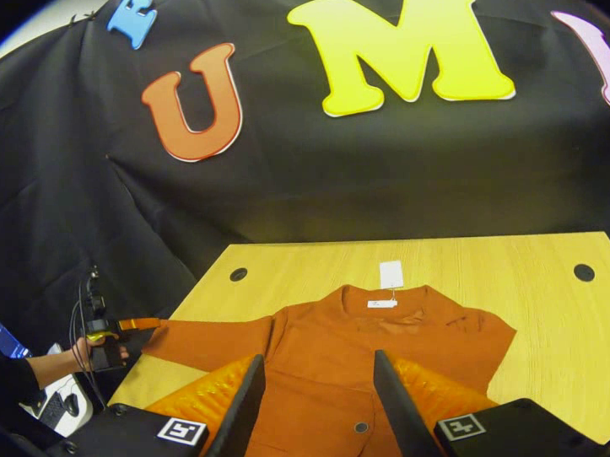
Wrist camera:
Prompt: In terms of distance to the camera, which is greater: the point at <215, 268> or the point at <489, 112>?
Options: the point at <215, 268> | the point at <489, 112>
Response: the point at <215, 268>

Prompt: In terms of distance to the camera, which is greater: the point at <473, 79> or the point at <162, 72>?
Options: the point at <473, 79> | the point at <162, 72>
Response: the point at <162, 72>

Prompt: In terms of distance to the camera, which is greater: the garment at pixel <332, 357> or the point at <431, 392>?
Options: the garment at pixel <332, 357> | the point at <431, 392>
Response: the garment at pixel <332, 357>

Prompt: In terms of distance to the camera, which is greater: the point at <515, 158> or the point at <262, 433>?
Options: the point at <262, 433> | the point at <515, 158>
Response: the point at <515, 158>

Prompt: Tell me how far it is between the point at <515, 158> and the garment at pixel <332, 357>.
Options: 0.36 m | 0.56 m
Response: 0.56 m

